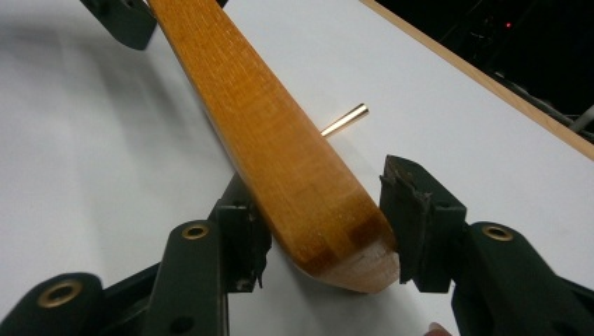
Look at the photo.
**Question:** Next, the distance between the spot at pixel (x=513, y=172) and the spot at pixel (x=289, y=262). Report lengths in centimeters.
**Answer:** Around 21 cm

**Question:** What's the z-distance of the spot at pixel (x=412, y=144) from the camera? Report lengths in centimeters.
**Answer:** Around 25 cm

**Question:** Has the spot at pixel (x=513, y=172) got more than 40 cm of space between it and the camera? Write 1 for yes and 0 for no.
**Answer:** 0

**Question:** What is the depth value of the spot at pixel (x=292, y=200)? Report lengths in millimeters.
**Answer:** Around 79 mm

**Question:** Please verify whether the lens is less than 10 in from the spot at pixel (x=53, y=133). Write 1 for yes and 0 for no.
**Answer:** 1

